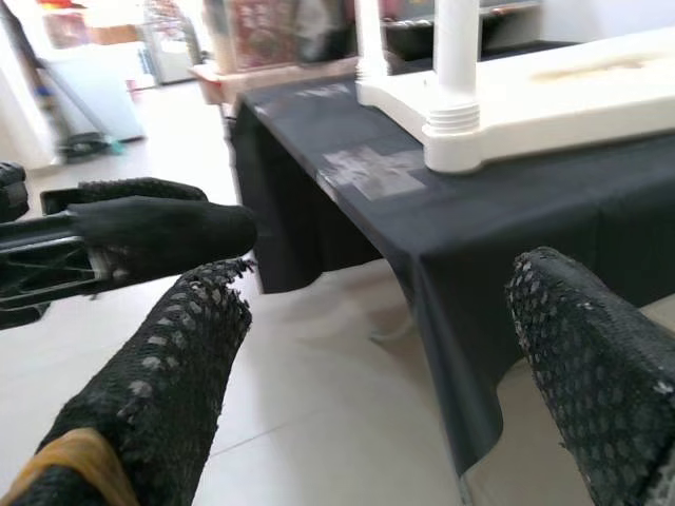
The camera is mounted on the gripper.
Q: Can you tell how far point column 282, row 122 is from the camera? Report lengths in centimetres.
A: 68.6
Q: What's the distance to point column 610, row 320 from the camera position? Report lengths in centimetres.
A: 6.9
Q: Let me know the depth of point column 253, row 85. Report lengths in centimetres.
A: 104.8
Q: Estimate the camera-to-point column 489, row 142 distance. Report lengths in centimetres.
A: 43.0
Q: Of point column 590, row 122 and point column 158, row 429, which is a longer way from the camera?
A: point column 590, row 122
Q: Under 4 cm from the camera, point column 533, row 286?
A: no
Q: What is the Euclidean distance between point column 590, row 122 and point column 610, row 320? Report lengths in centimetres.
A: 45.5
